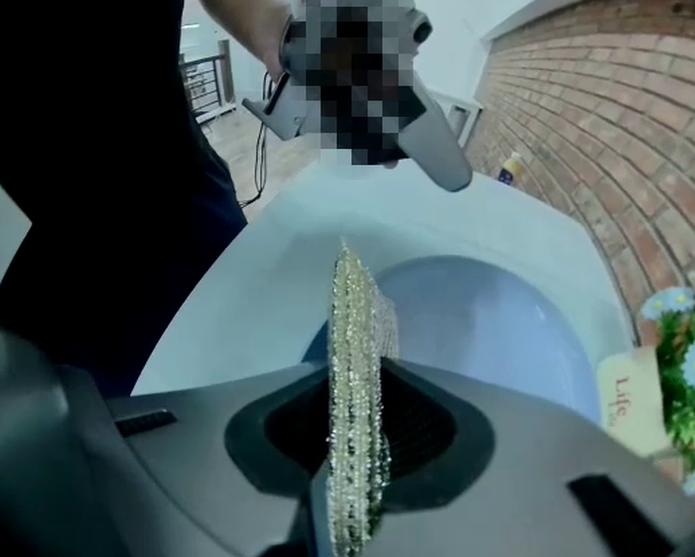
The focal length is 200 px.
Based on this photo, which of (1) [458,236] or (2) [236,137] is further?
(2) [236,137]

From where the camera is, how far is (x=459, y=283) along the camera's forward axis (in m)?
0.159

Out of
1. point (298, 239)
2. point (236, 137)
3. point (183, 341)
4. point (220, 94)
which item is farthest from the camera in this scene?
point (220, 94)

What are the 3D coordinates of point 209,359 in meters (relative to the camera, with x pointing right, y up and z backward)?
(-0.102, -0.060, -0.132)

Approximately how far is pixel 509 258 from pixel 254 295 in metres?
0.283

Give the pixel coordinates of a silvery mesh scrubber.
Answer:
(350,313)

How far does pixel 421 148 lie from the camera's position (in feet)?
0.319

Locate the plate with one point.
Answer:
(502, 318)

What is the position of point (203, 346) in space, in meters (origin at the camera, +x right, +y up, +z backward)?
(-0.110, -0.053, -0.136)

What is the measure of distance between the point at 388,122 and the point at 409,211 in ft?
0.508

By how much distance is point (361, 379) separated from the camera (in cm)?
8.1

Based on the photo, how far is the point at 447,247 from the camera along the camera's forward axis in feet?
0.684

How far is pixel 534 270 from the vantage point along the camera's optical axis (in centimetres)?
20.0

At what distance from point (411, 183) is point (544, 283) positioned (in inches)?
9.07

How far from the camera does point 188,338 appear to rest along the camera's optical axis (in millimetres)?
138

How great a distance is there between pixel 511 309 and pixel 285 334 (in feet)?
0.647

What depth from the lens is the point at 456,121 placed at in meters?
1.457

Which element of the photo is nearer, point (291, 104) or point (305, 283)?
point (291, 104)

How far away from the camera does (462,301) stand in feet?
0.531
